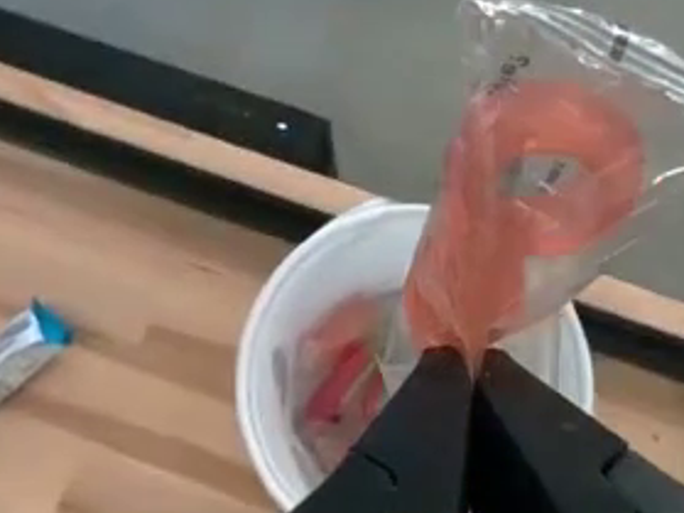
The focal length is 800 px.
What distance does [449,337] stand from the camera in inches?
4.08

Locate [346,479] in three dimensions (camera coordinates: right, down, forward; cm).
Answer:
(0.1, 1.9, 6.8)

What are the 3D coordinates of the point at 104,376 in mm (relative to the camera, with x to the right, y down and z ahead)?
(-131, 67, 453)

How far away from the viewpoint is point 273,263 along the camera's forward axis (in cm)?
46.3

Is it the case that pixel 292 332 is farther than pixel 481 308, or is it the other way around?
pixel 292 332

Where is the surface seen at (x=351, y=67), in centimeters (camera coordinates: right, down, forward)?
(2.1, -34.3, 144.1)

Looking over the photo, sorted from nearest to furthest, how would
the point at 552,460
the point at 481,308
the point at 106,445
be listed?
the point at 552,460 < the point at 481,308 < the point at 106,445

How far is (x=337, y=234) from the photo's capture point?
348 mm

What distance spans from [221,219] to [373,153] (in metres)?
0.95

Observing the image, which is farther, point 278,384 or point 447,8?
point 447,8

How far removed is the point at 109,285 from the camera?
465mm

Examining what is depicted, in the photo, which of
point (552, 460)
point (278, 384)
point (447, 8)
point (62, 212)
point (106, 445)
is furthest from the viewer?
point (447, 8)

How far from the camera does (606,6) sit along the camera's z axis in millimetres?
1444

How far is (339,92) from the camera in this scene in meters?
1.43

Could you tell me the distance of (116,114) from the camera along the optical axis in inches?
19.00

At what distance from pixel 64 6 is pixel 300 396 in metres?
1.32

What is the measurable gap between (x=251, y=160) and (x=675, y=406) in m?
0.28

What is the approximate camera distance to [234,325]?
1.494 feet

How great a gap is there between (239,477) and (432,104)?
1.08m

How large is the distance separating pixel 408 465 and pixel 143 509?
1.302 feet

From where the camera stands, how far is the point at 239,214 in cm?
46.5

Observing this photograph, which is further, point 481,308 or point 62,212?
point 62,212

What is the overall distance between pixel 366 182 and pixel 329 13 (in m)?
0.34
